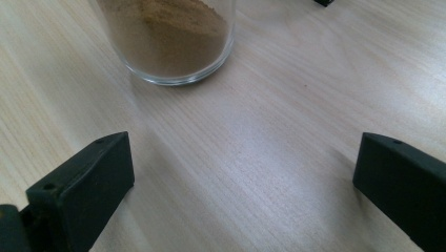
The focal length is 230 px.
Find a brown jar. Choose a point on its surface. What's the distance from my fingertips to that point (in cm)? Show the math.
Where the fingertips would meet: pixel (240, 138), depth ≈ 11.2 cm
Brown jar: pixel (168, 36), depth ≈ 11.9 cm
Forward = object depth - fingertip depth = 11.9 - 11.2 = 0.7 cm
Right of the fingertips ≈ -3.7 cm
Down from the fingertips ≈ -5.3 cm
Distance = sqrt(forward^2 + right^2 + down^2) = sqrt(0.7^2 + (-3.7)^2 + (-5.3)^2) = 6.5 cm
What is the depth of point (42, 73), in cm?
16.7
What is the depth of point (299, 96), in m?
0.156
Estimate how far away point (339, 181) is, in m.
0.130
